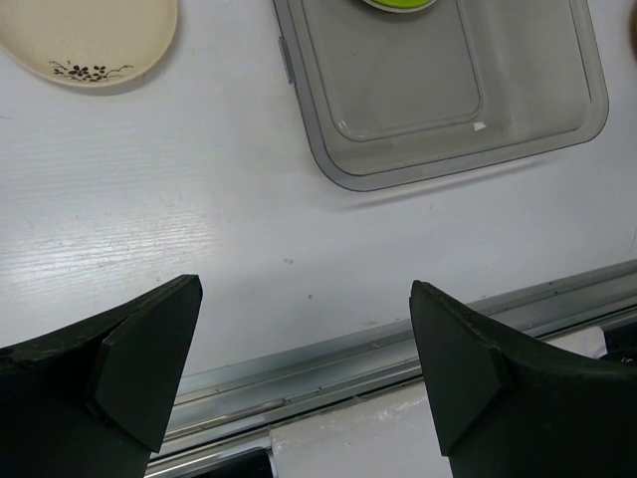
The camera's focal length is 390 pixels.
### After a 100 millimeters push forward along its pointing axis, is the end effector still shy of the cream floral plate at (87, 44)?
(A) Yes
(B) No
A

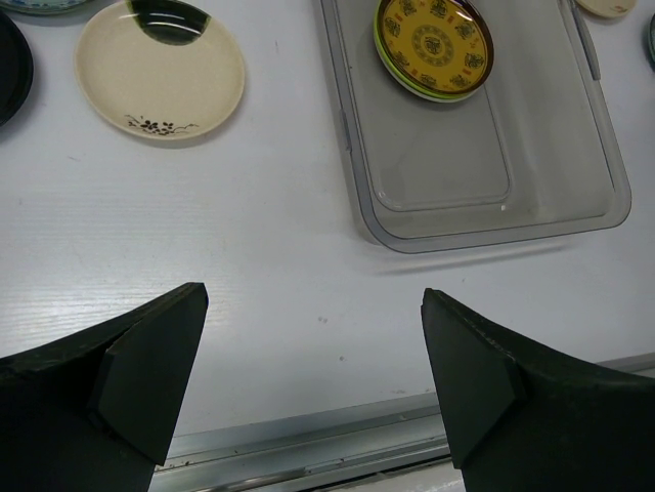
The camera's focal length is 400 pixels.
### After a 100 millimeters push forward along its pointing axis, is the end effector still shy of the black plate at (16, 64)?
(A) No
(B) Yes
B

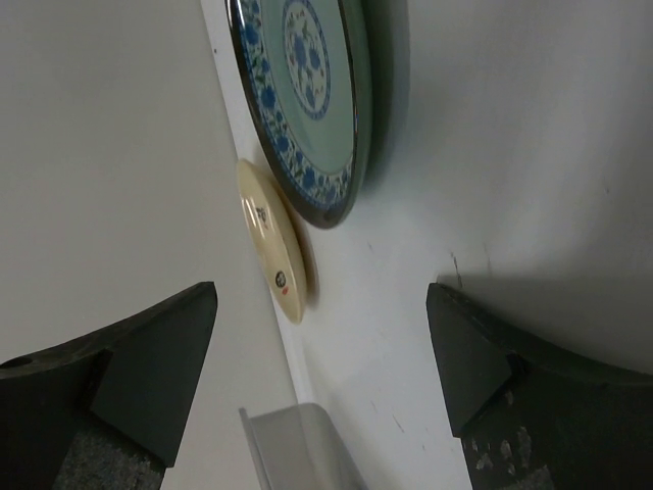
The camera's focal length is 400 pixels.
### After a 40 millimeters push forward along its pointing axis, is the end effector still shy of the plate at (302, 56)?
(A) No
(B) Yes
B

